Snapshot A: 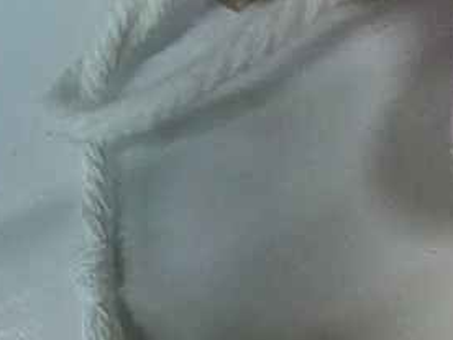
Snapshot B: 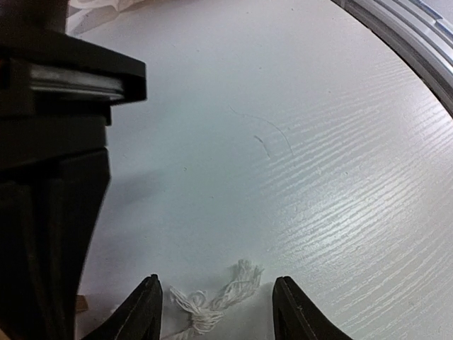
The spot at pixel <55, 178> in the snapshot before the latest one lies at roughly 11.1 cm from the camera.
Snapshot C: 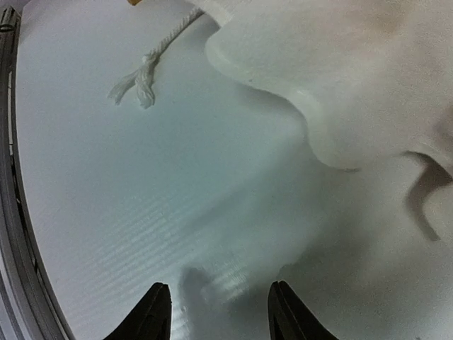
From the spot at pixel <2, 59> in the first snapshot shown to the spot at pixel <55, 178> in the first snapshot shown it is 3.1 cm.
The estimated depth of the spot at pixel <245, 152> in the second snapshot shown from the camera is 13.9 cm.
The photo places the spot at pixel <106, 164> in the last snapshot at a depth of 13.6 cm.
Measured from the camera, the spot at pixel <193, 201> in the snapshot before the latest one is 13.1 cm away.
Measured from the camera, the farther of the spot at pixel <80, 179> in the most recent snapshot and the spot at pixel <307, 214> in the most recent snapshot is the spot at pixel <80, 179> in the most recent snapshot.
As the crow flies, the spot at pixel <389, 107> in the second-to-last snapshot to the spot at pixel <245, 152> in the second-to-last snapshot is 10.7 cm.
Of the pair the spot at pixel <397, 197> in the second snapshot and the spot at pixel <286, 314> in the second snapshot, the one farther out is the spot at pixel <397, 197> in the second snapshot.
